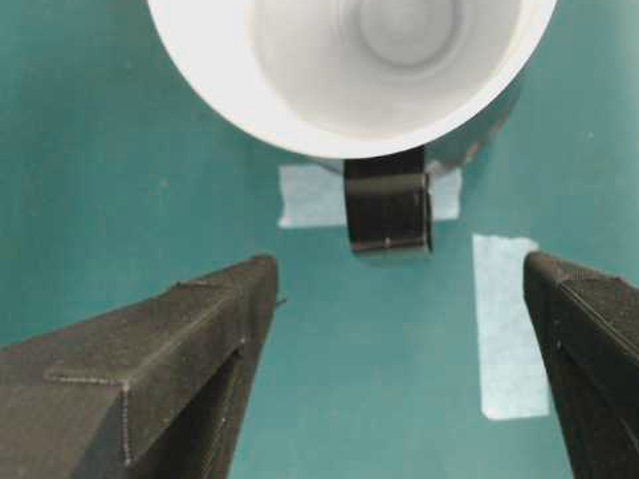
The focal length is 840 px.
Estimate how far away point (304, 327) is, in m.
0.234
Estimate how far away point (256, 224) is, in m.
0.237
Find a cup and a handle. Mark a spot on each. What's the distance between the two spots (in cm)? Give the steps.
Cup: at (358, 25), depth ≈ 22.6 cm
Handle: at (389, 205), depth ≈ 17.7 cm
Offset across the image ≈ 5.1 cm
Depth offset = 22.6 − 17.7 = 4.9 cm
Straight-line distance = √(offset across the image² + depth offset²) = √(5.1² + 4.9²) = 7.1 cm
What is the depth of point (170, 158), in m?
0.240
